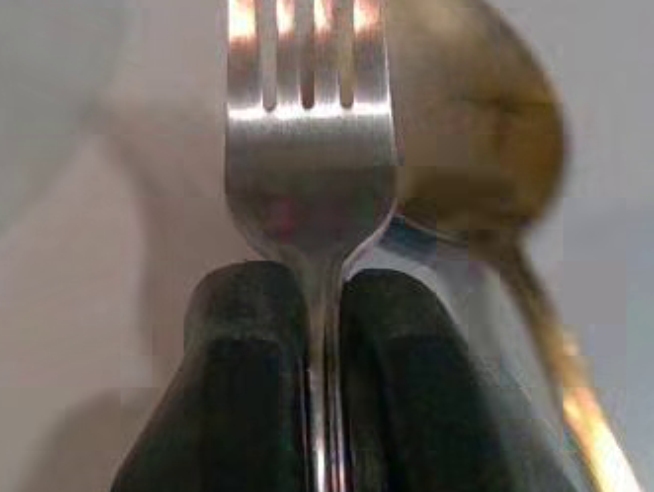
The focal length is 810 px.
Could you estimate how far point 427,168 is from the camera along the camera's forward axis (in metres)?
0.135

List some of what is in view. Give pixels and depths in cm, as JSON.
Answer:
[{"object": "gold spoon", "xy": [465, 111], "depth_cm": 13.9}, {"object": "silver fork", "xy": [309, 74], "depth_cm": 12.3}]

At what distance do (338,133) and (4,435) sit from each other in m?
0.068

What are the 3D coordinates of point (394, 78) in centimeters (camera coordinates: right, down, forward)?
(1.1, -2.9, 14.1)

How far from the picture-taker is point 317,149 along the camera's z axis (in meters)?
0.117

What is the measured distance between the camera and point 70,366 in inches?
4.88

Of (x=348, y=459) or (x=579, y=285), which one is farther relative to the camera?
(x=579, y=285)

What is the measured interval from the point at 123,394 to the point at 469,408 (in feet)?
0.224

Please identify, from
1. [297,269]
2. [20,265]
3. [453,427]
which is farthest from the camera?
[20,265]

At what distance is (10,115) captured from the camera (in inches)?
5.91

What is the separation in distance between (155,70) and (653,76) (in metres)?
0.096

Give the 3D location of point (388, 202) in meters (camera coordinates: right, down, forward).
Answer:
(0.008, -0.006, 0.114)

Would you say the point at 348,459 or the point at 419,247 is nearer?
the point at 348,459

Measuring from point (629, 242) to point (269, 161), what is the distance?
0.206 feet

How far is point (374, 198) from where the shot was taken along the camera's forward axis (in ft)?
0.375

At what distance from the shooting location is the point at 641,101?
153mm

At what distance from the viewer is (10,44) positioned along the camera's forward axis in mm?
160

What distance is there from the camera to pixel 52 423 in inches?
4.69
